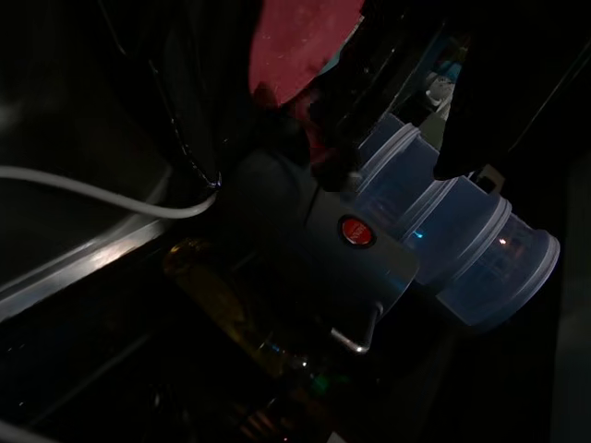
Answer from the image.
> How far is the spot at pixel (x=532, y=269) from where the picture was taken, in m? A rough figure will do.
0.58 m.
> What distance is the spot at pixel (x=333, y=222) from the camera at, in m? A rough figure will do.
0.44 m.
> From the viewpoint of this shot, is the point near (x=355, y=254) under 0.63 m away?
Yes.
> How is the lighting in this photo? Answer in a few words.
Very dark, with much hidden in shadow.
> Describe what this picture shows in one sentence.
A dim, tilted view of a cluttered space with stacked clear plastic containers, a dark object bearing a red oval badge, a yellowish translucent item, and a pale cable at the left.
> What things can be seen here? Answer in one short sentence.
There are clear plastic containers, a dark object with a red badge, a pinkish-red item, a yellowish translucent item and a pale cable.
